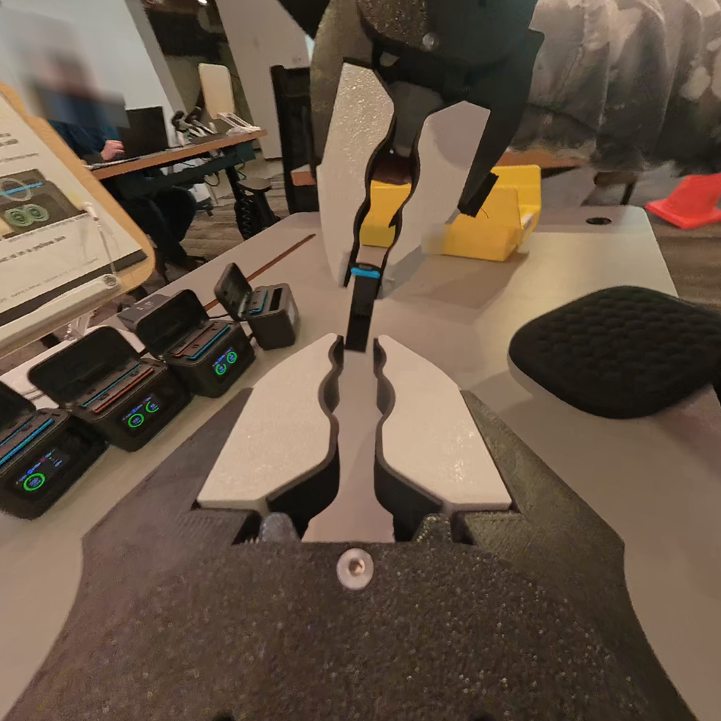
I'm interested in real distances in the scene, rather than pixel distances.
How far is pixel 147,198 from pixel 101,235?
Around 1983 mm.
How far are pixel 283,587 and pixel 276,3 from each other?
Close to 7777 mm.
Is pixel 11,604 less than 90 mm out from the lens?
no
